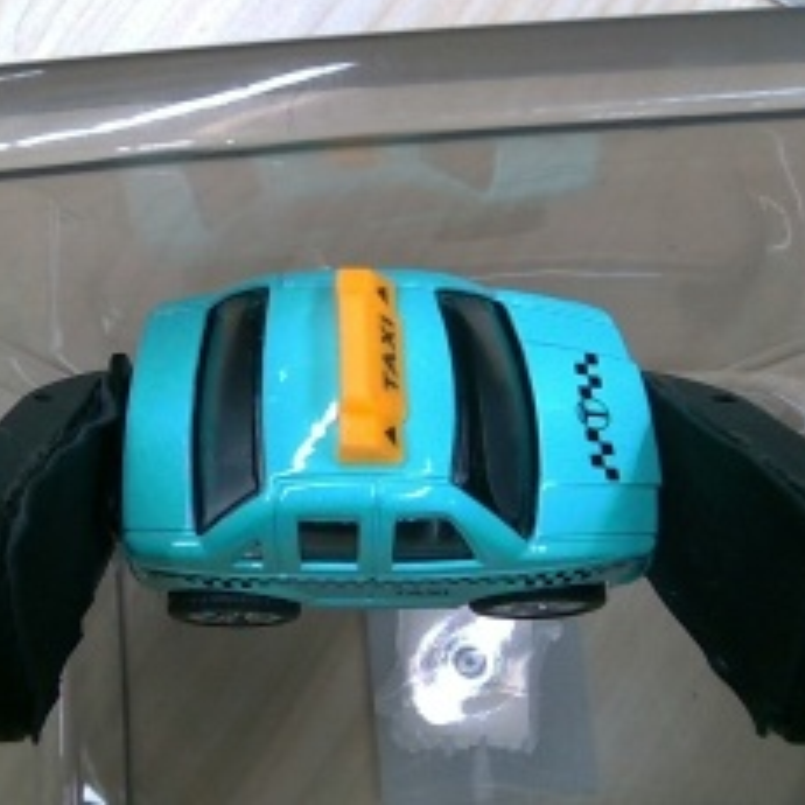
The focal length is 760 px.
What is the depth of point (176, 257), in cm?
19.5
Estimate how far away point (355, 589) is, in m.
0.08
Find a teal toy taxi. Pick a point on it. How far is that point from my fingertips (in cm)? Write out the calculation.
Where the fingertips would meet: pixel (376, 435), depth ~ 11.4 cm
Teal toy taxi: pixel (390, 446), depth ~ 7.5 cm
Ahead = object depth - fingertip depth = 7.5 - 11.4 = -3.9 cm
Right of the fingertips ~ -0.2 cm
Down from the fingertips ~ -0.1 cm
Distance = sqrt(ahead**2 + right**2 + down**2) = sqrt((-3.9)**2 + (-0.2)**2 + (-0.1)**2) = 3.9 cm
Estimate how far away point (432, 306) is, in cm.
8.3
